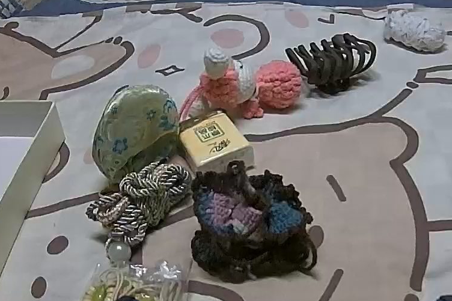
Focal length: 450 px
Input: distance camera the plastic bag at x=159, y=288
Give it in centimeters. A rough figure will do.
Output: 30 cm
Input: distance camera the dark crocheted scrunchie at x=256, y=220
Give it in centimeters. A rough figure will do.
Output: 32 cm
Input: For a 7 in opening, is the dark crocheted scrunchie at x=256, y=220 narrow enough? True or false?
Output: True
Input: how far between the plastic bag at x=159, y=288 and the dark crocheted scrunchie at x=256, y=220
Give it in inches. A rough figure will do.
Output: 3 in
